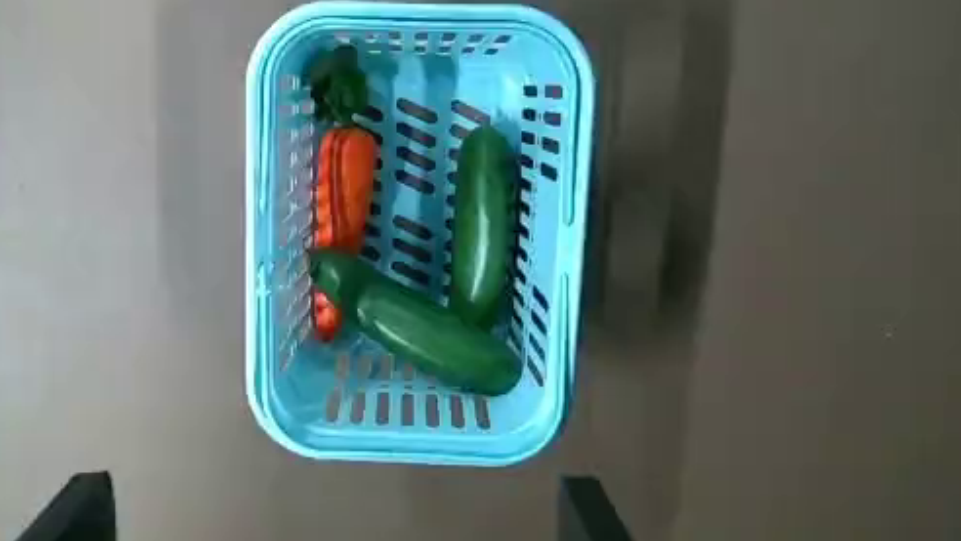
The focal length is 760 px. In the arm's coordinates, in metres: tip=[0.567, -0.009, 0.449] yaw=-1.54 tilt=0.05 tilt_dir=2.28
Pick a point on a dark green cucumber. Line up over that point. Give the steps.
Dark green cucumber: at (395, 317)
Going straight down, the gripper lands at: (398, 203)
Error right in the image ~ 0.000 m
Error up in the image ~ -0.069 m
Image right, in the arm's axes = (cos(yaw), sin(yaw)) = (cos(-1.54), sin(-1.54)) = (0.031, -1.000)
Image up, in the arm's axes = (-sin(yaw), cos(yaw)) = (1.000, 0.031)
Move = error right * image right + error up * image up = 0.000 * (0.031, -1.000) + (-0.069) * (1.000, 0.031) = (-0.069, -0.002) m
Goal = tip + move = (0.567, -0.009) + (-0.069, -0.002) = (0.498, -0.011) m
Distance to move = sqrt((-0.069)**2 + (-0.002)**2) = 0.069 m
Already lined up (within 0.02 m)? 0.069 >= 0.02, so no
